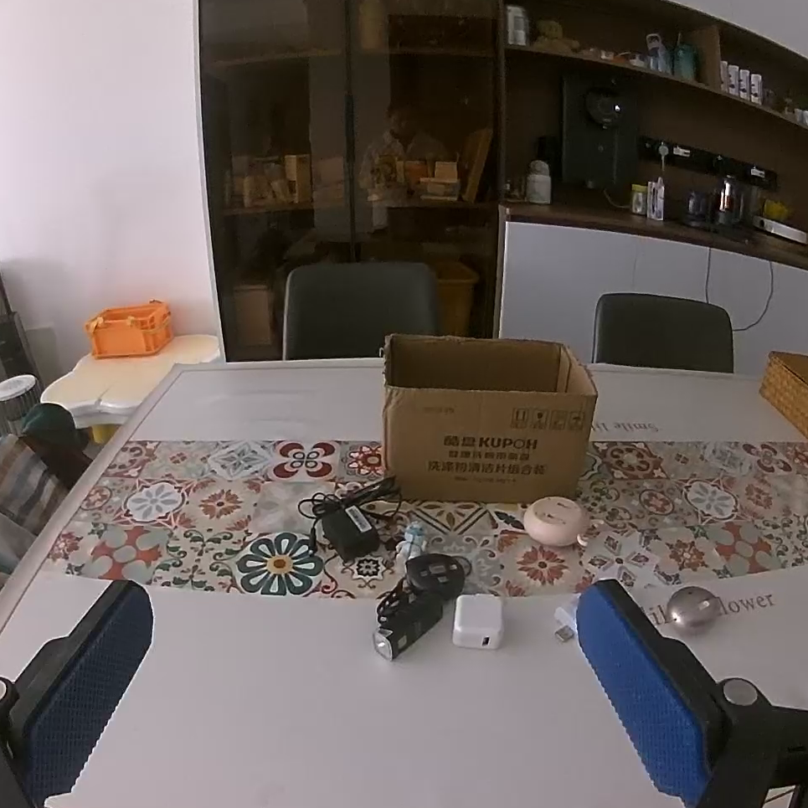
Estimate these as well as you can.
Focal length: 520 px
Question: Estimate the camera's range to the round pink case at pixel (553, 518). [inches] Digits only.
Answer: 20.5

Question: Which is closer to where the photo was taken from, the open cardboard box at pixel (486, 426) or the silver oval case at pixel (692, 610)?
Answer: silver oval case

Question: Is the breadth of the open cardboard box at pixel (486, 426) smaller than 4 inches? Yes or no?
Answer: No

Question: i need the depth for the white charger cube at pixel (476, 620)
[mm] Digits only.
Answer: 420

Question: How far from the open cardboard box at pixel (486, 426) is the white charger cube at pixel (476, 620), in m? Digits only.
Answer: 0.210

